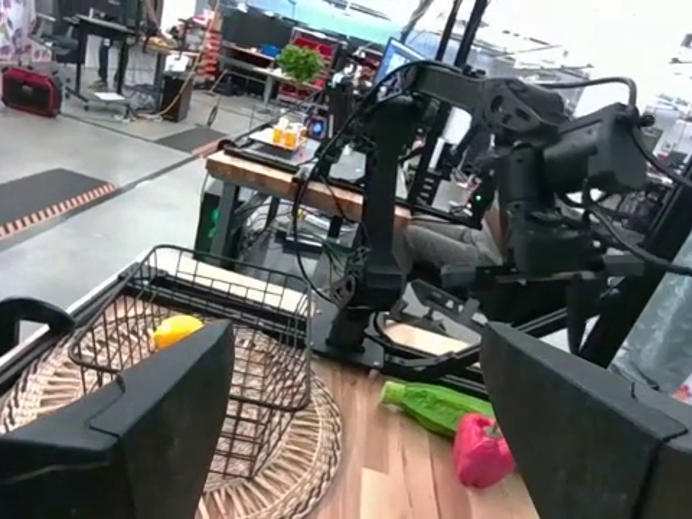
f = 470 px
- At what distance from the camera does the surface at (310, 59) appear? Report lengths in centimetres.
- 229.6 cm
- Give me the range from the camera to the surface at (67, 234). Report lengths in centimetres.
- 245.7 cm
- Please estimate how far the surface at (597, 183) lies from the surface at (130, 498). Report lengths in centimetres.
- 48.0 cm
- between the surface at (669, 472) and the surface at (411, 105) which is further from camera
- the surface at (411, 105)
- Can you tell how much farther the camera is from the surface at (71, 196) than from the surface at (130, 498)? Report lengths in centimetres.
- 281.6 cm
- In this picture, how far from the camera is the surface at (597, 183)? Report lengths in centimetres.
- 44.7 cm
